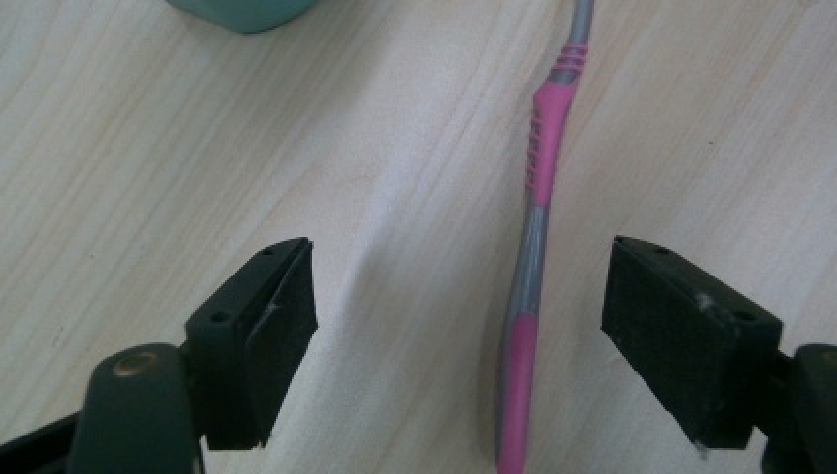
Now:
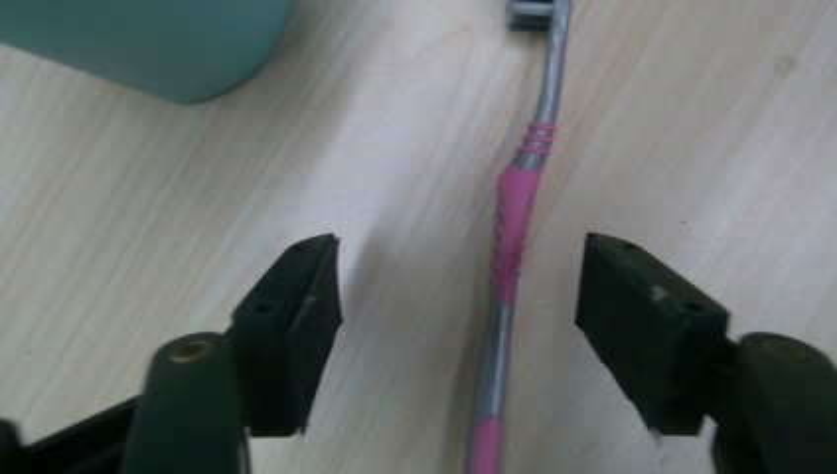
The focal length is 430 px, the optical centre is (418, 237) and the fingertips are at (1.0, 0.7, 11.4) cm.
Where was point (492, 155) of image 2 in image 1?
[527, 79]
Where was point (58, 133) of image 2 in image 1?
[132, 58]
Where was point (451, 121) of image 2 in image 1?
[488, 51]
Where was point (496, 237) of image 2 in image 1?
[532, 146]
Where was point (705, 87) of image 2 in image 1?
[730, 18]
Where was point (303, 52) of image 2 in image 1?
out of view
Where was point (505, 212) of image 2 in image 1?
[540, 122]
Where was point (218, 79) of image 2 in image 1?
[277, 11]
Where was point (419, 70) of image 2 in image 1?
[460, 5]
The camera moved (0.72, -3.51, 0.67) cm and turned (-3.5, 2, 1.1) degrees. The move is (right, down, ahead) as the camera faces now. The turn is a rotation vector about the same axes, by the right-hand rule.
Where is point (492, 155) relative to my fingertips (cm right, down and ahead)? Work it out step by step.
Same point in image 1: (527, 79)
Lens distortion: small
With the camera's turn undone = (527, 79) rotated by (3.5, -2, -1.1) degrees = (510, 48)
Parallax in y = 48 - 155 = -107 px
Pixels from centre = 48 - 237 = -189 px
Depth = (focal length · move down - pixels from centre · move ahead) / parallax = (430 · (-3.51) - (-189) · 0.67) / (-107) = (-1509.3 - (-126.63)) / (-107) = -1382.67 / (-107) = 12.9 cm
Right of the camera = (x - centre x) · depth / focal length = (492 - 418) · 12.9 / 430 = 2.2 cm
Down from the camera = (y - centre y) · depth / focal length = (155 - 237) · 12.9 / 430 = -2.5 cm
From the fingertips = (right, down, depth) - fingertips = (2.2, -2.5, 12.9) - (1.0, 0.7, 11.4) = (1.2, -3.2, 1.5) cm
Between the fingers? no
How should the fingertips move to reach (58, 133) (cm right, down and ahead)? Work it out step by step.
Same point in image 1: (132, 58)
Lens distortion: small
With the camera's turn undone = (132, 58) rotated by (3.5, -2, -1.1) degrees = (97, 27)
Parallax in y = 27 - 133 = -106 px
Pixels from centre = 27 - 237 = -210 px
Depth = (focal length · move down - pixels from centre · move ahead) / parallax = (430 · (-3.51) - (-210) · 0.67) / (-106) = (-1509.3 - (-140.7)) / (-106) = -1368.6 / (-106) = 12.9 cm
Right of the camera ≈ -11.0 cm
Down from the camera ≈ -3.2 cm
From the fingertips = (right, down, depth) - fingertips = (-11.0, -3.2, 12.9) - (1.0, 0.7, 11.4) = (-12.0, -3.9, 1.5) cm
Between the fingers? no
